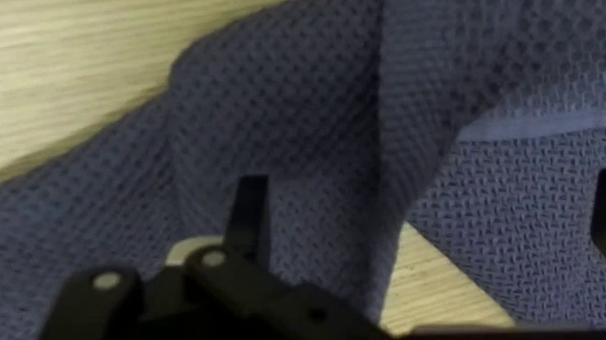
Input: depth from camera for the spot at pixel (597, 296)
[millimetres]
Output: 251
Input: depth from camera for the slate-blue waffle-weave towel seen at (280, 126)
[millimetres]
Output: 174
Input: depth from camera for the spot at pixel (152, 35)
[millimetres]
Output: 181
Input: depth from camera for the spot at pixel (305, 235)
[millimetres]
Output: 195
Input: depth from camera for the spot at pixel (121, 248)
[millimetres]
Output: 193
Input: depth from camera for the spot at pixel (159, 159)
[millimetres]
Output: 182
